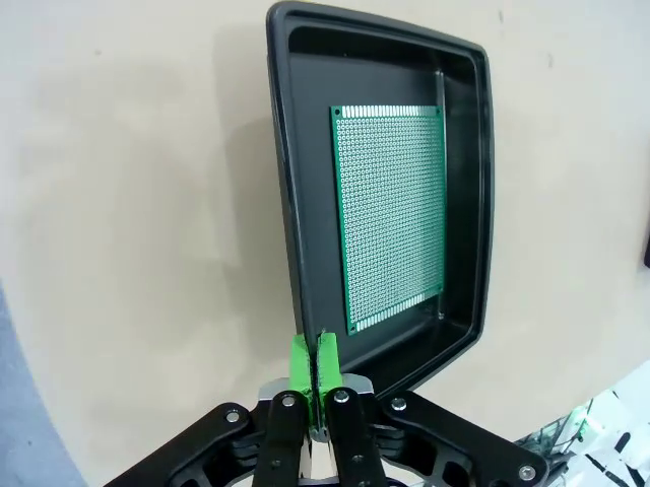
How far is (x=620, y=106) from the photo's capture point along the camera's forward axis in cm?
25.4

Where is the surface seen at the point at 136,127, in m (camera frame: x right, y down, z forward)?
(-0.092, -0.060, 0.159)

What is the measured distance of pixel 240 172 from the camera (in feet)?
0.599

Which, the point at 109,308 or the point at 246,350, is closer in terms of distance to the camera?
the point at 109,308

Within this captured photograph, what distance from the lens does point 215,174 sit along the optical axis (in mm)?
179

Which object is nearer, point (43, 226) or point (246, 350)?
point (43, 226)

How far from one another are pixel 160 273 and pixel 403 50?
0.165 meters

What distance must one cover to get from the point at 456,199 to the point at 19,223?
0.242 meters

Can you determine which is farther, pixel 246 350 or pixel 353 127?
pixel 246 350

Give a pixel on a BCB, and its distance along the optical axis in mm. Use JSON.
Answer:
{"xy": [393, 215], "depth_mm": 175}

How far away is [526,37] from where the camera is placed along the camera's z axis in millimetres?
204

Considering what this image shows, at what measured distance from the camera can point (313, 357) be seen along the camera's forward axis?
0.452 feet

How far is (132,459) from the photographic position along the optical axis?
0.217 m

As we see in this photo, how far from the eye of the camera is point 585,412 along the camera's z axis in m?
0.668

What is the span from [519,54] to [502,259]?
0.153 metres

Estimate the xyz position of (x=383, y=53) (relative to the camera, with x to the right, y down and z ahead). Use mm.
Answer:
(27, -85, 145)

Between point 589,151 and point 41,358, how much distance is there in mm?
448

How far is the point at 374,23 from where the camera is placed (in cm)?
12.2
